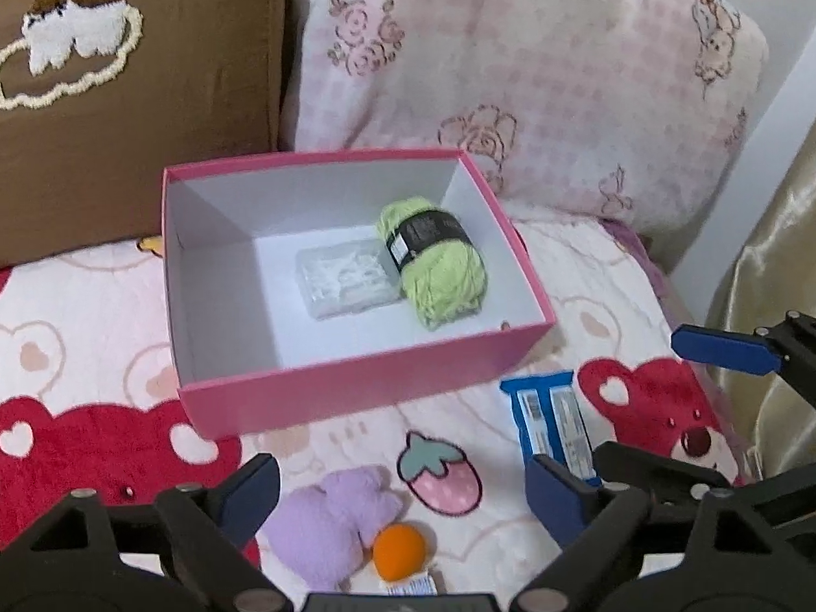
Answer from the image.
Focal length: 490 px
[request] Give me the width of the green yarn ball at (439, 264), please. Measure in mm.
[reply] 74 mm
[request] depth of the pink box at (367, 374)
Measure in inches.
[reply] 13.5 in
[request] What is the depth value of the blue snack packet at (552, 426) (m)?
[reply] 0.435 m
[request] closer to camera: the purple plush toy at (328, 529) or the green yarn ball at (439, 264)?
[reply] the purple plush toy
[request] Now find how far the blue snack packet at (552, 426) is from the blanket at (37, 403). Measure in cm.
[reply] 47.6 cm
